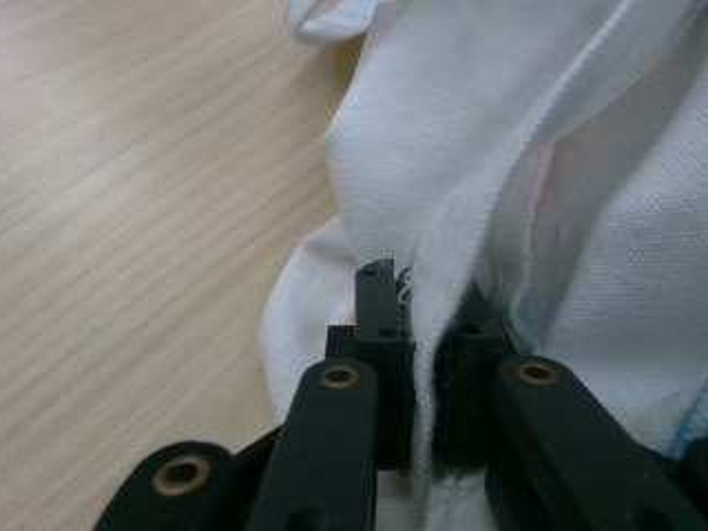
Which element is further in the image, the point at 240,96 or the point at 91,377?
the point at 240,96

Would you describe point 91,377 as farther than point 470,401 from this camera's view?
Yes

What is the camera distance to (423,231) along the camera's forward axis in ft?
0.343

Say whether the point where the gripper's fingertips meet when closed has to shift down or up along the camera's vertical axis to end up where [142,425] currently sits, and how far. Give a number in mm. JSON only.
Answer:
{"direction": "down", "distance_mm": 35}

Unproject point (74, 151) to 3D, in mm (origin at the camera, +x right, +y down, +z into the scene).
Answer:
(-108, -44, 187)

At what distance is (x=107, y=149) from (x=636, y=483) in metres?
0.197

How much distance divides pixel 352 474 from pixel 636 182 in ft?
0.210

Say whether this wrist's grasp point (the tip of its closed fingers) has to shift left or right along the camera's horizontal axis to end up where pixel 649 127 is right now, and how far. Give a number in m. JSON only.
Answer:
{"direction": "right", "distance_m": 0.035}

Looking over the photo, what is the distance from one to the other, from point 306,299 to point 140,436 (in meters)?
0.055

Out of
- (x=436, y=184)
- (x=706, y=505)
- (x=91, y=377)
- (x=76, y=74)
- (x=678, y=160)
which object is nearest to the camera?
(x=706, y=505)

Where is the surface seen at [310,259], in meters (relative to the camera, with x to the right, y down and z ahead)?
(-0.013, -0.002, 0.143)

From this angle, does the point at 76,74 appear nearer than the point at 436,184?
No

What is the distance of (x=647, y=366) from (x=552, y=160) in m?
0.041

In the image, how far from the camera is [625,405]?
8.3 centimetres

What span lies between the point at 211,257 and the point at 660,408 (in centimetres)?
12.5

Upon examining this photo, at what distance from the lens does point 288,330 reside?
119 millimetres

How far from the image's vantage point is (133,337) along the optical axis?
0.459 feet

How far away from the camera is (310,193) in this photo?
0.163 metres

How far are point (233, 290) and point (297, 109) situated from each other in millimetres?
82

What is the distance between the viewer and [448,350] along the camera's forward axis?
82 millimetres

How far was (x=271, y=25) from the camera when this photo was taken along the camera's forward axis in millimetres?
222

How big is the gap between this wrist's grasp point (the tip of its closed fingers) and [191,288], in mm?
72

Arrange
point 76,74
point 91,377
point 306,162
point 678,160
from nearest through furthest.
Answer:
point 678,160 → point 91,377 → point 306,162 → point 76,74

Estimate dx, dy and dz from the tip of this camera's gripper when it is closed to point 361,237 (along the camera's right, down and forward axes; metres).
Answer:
(-0.012, -0.013, 0.003)

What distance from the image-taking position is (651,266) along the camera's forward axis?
2.99 inches

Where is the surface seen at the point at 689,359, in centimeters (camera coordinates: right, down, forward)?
(5.6, 1.6, 7.8)

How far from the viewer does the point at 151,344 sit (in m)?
0.138
